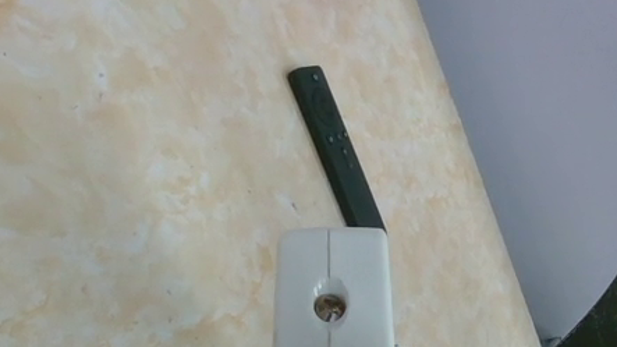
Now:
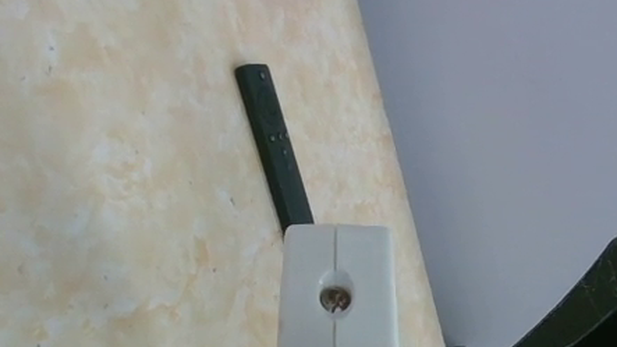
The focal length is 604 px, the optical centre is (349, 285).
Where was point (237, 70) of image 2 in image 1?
[289, 75]
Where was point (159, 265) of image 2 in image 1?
[222, 275]
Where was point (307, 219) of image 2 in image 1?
[372, 217]
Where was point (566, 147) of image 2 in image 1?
out of view
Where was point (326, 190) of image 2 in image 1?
[393, 186]
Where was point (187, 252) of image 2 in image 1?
[250, 261]
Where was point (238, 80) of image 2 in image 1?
[292, 84]
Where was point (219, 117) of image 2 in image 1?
[274, 124]
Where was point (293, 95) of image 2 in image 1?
[350, 94]
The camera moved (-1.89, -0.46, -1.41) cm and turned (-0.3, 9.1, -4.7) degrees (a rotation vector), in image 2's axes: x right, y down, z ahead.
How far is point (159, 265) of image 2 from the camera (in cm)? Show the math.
Match in image 1: (222, 275)
Lens distortion: small
Corrected for the turn = (222, 275) rotated by (0.3, -9.1, 4.7) degrees = (119, 256)
Shift in x = 119 − 159 = -40 px
Pixels from centre = 119 − 349 = -230 px
Depth = (focal length × move right − pixels from centre × move ahead) / shift = (604 × (-1.89) − (-230) × (-1.41)) / (-40) = (-1141.56 − 324.3) / (-40) = -1465.86 / (-40) = 36.6 cm
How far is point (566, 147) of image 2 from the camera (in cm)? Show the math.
Match in image 1: out of view, so can't triangulate
Depth ≈ 74.6 cm
